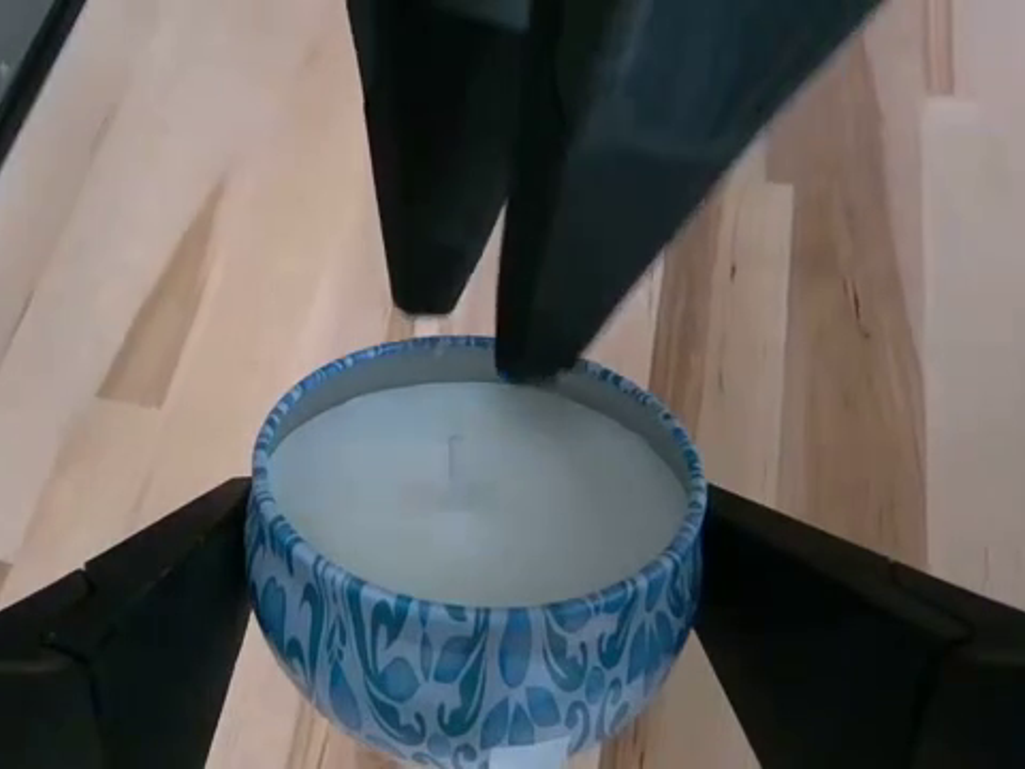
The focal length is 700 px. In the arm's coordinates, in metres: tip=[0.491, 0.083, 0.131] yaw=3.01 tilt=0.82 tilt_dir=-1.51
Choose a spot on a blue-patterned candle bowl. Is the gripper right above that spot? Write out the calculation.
Blue-patterned candle bowl: at (451, 682)
Spot straight below the gripper: (477, 502)
Error right in the image ≈ -0.001 m
Error up in the image ≈ -0.027 m
Image right, in the arm's axes = (cos(yaw), sin(yaw)) = (cos(3.01), sin(3.01)) = (-0.991, 0.131)
Image up, in the arm's axes = (-sin(yaw), cos(yaw)) = (-0.131, -0.991)
Move = error right × image right + error up × image up = -0.001 × (-0.991, 0.131) + (-0.027) × (-0.131, -0.991) = (0.005, 0.027) m
New position = tip + move = (0.491, 0.083) + (0.005, 0.027) = (0.496, 0.110) m
Distance to move = √(0.005² + 0.027²) = 0.027 m
Lined up (within 0.02 m)? 0.027 ≥ 0.02, so no
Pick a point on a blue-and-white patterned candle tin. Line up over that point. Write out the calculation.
Blue-and-white patterned candle tin: at (479, 629)
Spot straight below the gripper: (477, 502)
Error right in the image ≈ 0.003 m
Error up in the image ≈ -0.022 m
Image right, in the arm's axes = (cos(yaw), sin(yaw)) = (cos(3.01), sin(3.01)) = (-0.991, 0.131)
Image up, in the arm's axes = (-sin(yaw), cos(yaw)) = (-0.131, -0.991)
Move = error right × image right + error up × image up = 0.003 × (-0.991, 0.131) + (-0.022) × (-0.131, -0.991) = (0.000, 0.022) m
New position = tip + move = (0.491, 0.083) + (0.000, 0.022) = (0.491, 0.105) m
Distance to move = √(0.000² + 0.022²) = 0.022 m
Lined up before the move (within 0.02 m)? 0.022 ≥ 0.02, so no
